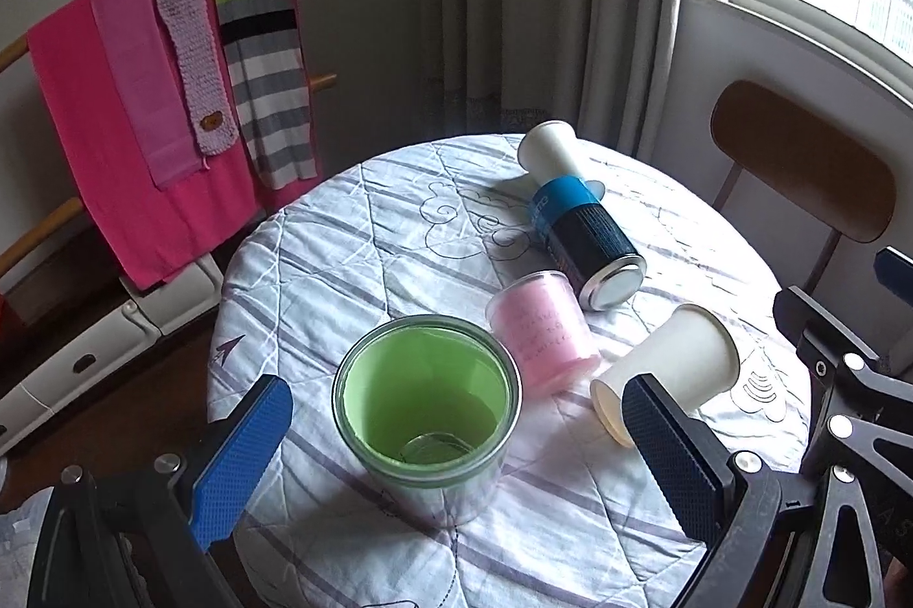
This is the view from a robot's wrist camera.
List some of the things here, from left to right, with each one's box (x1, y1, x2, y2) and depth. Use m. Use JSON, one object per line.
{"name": "green container", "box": [332, 315, 520, 528], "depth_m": 0.201}
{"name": "pink cup", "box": [486, 271, 601, 398], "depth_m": 0.248}
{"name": "white paper cup", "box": [517, 120, 605, 201], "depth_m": 0.384}
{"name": "blue black can", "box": [529, 175, 647, 311], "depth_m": 0.278}
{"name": "white paper cup", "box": [590, 304, 740, 448], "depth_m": 0.207}

